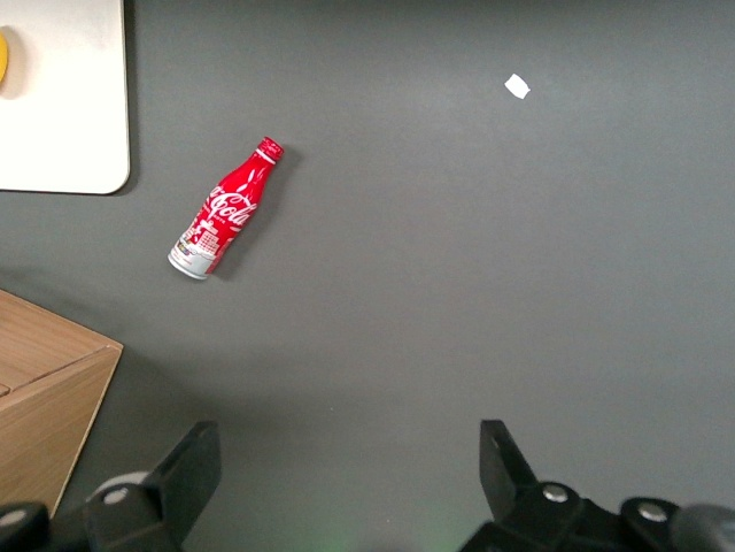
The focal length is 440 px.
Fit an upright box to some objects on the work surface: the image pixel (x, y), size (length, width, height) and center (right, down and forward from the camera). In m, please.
1. red coca-cola bottle: [229, 206]; [0.188, 0.050, 0.048]; [-0.163, -0.081, 0.537] m

